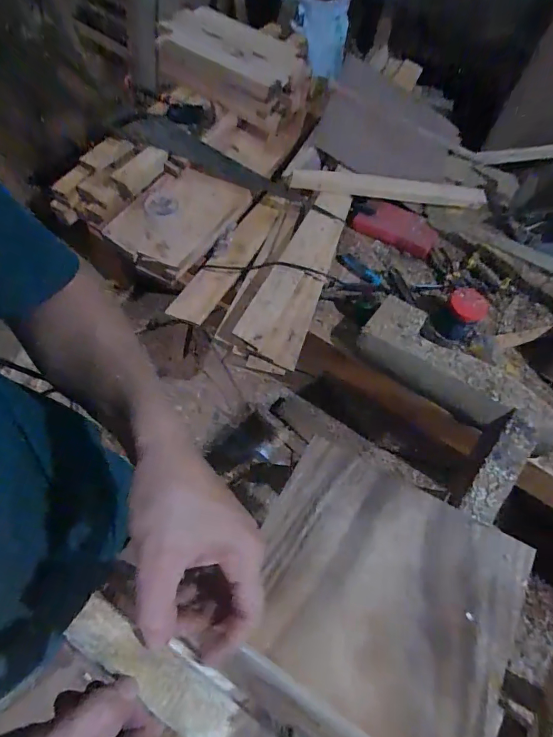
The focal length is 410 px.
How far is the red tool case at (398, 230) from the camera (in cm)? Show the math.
Opposite edges: (353, 208), (437, 245)
Actual size ≈ 27.0 cm
Size in pixels = √((437 - 353)² + (245 - 208)²) = 92 px
Distance = focal length × actual size / size in pixels = 410 × 27.0 / 92 = 120.3 cm
